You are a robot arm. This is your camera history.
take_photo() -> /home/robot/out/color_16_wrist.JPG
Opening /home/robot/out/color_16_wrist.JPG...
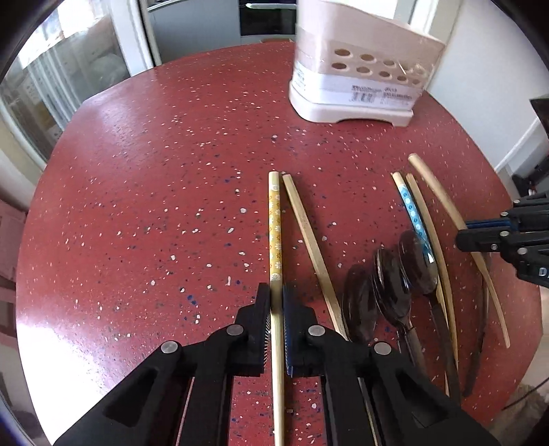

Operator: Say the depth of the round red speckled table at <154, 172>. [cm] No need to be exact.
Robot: 17 cm
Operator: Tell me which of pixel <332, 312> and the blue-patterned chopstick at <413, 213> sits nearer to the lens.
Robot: Pixel <332, 312>
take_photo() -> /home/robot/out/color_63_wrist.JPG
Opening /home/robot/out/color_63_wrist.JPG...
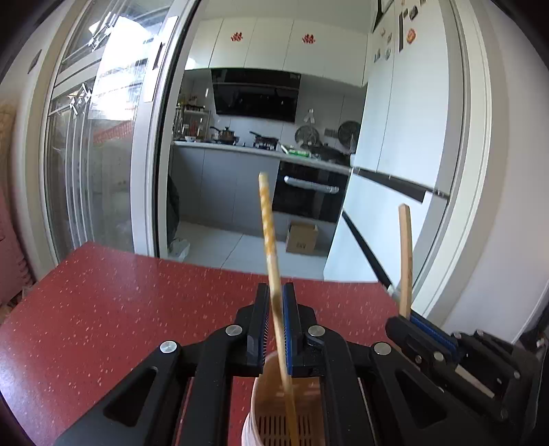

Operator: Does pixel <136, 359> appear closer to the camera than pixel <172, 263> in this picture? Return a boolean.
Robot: True
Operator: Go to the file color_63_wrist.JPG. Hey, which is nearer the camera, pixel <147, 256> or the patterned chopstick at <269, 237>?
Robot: The patterned chopstick at <269, 237>
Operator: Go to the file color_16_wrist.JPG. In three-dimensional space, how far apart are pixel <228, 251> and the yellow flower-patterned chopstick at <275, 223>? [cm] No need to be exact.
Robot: 4 cm
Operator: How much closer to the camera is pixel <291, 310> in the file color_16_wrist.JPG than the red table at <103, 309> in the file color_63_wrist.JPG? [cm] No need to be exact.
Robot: 15 cm
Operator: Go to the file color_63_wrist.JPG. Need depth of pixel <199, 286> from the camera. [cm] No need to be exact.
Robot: 37 cm
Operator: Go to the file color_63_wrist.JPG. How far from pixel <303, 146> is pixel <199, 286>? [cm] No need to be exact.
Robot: 207 cm
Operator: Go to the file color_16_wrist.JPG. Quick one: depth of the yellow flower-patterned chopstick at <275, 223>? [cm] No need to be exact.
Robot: 14 cm
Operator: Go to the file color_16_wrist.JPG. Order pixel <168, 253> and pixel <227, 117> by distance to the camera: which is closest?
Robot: Pixel <168, 253>
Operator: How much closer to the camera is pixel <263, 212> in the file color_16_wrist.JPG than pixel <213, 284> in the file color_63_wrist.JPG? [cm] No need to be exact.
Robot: 23 cm
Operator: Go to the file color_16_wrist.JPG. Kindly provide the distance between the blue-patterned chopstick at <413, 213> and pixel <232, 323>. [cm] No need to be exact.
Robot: 16 cm
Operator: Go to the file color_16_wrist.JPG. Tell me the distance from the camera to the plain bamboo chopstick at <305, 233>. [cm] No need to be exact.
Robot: 14 cm
